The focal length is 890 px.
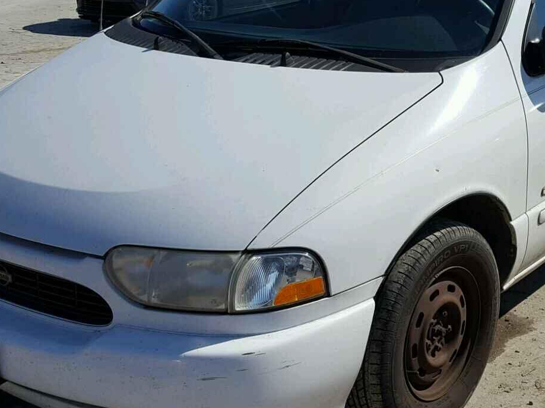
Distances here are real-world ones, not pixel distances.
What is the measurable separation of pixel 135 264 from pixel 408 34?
140 centimetres

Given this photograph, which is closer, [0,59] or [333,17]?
[333,17]

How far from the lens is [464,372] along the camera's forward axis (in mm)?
3066

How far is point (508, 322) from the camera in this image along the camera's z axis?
378 cm

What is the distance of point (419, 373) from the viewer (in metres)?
2.86

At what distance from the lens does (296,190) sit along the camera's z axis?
97.5 inches

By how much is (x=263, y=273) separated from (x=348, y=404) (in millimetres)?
601

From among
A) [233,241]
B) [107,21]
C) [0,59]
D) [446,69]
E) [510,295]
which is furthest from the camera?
[107,21]

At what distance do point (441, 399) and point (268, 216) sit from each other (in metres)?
1.02

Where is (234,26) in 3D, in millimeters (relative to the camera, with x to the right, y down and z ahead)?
(-150, -701, 3519)

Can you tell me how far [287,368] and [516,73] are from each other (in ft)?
4.66

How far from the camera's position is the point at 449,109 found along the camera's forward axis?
2.84 meters

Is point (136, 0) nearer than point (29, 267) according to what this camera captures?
No

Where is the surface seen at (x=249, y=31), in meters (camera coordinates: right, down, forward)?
(-0.09, -0.67, 3.44)

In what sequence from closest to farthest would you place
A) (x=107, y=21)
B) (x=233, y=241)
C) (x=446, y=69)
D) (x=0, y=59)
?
(x=233, y=241), (x=446, y=69), (x=0, y=59), (x=107, y=21)

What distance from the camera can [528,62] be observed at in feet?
10.3

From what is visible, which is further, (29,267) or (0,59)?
(0,59)

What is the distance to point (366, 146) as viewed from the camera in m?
2.63

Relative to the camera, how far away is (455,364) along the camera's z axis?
3.04 meters

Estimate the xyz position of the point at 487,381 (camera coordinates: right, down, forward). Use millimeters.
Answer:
(814, 673, 3330)

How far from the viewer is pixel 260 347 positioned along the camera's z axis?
2338mm

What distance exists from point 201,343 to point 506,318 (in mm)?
1908

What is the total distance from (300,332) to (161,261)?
1.37 feet
